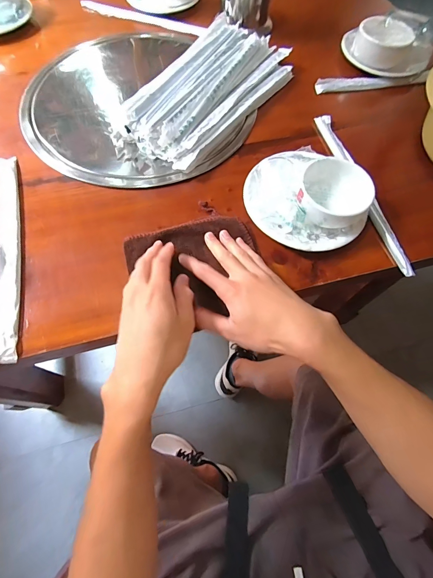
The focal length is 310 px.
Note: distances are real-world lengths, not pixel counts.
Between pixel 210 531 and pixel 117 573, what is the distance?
0.233 meters

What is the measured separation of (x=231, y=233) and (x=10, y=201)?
0.304 metres

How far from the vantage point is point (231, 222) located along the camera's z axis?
39.8cm

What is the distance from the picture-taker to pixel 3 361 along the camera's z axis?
32.5cm

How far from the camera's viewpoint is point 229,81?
1.560 ft

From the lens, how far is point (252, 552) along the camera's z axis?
1.474ft

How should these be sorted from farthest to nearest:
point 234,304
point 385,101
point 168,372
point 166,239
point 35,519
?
point 35,519
point 385,101
point 166,239
point 234,304
point 168,372

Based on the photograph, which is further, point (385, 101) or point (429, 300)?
point (429, 300)

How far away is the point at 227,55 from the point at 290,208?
0.997 feet

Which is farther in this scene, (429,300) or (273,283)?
(429,300)

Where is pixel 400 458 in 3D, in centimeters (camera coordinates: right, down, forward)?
(16.8, 15.4, 29.1)

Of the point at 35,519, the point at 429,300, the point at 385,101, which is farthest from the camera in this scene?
the point at 429,300

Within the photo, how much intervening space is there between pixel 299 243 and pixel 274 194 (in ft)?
0.233

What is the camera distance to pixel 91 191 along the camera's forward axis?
422 mm

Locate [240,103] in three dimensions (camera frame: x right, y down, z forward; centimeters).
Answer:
(3.7, -29.1, 47.3)

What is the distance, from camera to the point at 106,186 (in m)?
0.430

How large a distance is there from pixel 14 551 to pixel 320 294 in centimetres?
111.5

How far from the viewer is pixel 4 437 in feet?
3.015

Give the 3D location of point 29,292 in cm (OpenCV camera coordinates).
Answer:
(-22.5, 0.3, 36.4)

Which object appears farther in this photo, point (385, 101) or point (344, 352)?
point (385, 101)

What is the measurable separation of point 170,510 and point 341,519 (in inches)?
10.03

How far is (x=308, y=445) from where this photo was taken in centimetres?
53.8

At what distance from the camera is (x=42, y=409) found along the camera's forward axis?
96.4 cm
